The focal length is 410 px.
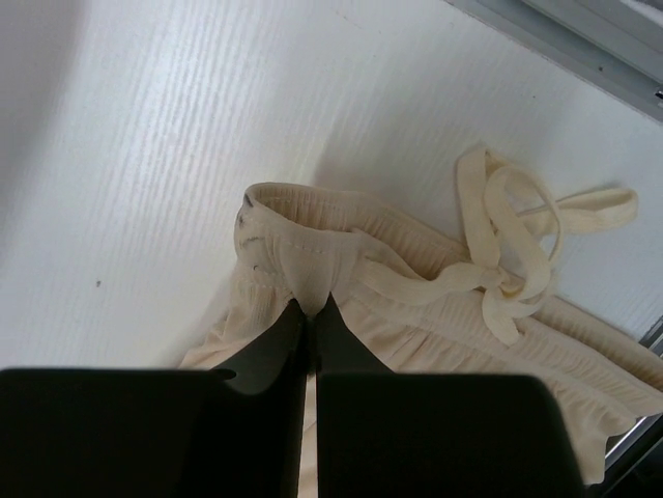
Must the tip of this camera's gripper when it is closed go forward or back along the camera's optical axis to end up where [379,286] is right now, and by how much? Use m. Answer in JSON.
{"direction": "forward", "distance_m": 0.045}

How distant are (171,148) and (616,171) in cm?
21.6

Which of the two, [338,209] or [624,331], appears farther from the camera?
[624,331]

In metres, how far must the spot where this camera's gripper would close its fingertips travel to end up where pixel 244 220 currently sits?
0.041

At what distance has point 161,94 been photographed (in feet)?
0.587

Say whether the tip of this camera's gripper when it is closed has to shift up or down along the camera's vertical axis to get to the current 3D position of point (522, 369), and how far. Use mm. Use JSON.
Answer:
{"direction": "down", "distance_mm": 48}

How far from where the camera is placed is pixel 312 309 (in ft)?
0.408

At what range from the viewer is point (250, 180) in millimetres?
195

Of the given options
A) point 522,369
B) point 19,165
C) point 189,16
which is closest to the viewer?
point 189,16

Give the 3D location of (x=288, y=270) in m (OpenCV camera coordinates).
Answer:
(-0.016, 0.005, 0.148)

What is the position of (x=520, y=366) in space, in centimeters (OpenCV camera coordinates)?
(10.7, 6.3, 22.8)

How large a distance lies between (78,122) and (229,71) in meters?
0.074

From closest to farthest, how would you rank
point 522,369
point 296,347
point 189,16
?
point 296,347 → point 189,16 → point 522,369

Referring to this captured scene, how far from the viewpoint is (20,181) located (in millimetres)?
191

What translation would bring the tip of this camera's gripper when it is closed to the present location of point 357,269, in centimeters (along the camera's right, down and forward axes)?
(1.8, -1.0, 3.9)

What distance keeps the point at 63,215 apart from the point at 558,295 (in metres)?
0.264

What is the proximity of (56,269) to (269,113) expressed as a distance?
0.138 metres

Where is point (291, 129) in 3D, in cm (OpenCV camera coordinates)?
(-1.8, -5.8, 18.6)

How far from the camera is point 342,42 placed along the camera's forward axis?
173 millimetres

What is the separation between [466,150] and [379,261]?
6.7 cm

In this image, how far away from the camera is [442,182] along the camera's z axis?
0.649 ft

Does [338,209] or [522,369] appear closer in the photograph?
[338,209]

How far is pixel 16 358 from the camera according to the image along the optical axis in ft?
0.756

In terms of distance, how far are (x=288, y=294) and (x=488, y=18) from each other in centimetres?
14.6

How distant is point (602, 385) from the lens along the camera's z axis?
0.232 m

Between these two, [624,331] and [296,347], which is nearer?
[296,347]

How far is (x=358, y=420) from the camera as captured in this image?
31 mm
